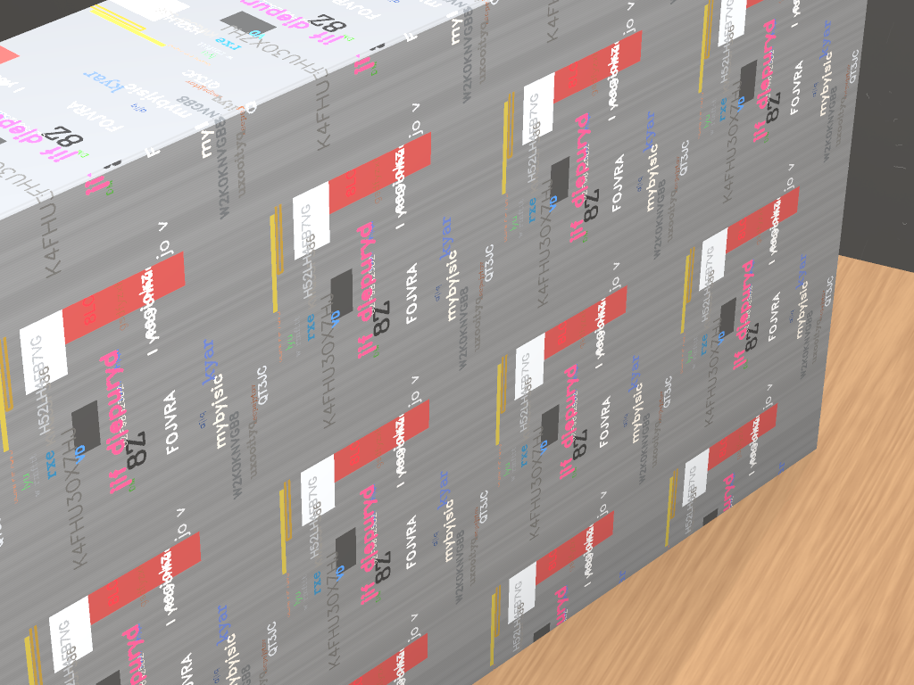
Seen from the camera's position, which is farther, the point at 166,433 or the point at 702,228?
the point at 702,228

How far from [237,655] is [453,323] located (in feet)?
0.286

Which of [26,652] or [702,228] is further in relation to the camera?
[702,228]

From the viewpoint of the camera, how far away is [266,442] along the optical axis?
519mm

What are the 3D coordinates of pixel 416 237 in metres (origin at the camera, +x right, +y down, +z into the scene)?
(-0.009, -0.022, 0.528)

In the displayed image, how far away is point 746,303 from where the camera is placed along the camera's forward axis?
0.642 meters

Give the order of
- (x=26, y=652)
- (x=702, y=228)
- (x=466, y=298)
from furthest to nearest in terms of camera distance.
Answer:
(x=702, y=228) → (x=466, y=298) → (x=26, y=652)

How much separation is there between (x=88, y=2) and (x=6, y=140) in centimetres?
74.8

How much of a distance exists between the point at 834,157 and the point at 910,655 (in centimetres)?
13.0

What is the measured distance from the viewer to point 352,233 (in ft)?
1.679

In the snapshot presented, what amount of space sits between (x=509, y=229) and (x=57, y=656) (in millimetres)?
139

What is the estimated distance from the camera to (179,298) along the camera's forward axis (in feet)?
1.578

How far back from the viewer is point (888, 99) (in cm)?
103.6

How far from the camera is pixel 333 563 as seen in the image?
55.3 cm

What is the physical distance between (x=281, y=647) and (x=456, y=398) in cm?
6.9

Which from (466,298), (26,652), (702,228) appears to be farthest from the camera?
(702,228)

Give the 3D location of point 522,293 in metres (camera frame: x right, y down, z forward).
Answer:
(0.015, -0.011, 0.566)

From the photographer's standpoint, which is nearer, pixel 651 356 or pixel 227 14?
pixel 227 14

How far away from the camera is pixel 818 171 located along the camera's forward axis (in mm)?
642

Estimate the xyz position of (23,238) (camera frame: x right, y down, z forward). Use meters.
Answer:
(-0.078, -0.019, 0.444)

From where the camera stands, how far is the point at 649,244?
596mm

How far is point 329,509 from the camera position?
21.42 inches

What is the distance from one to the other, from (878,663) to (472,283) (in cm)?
16.0
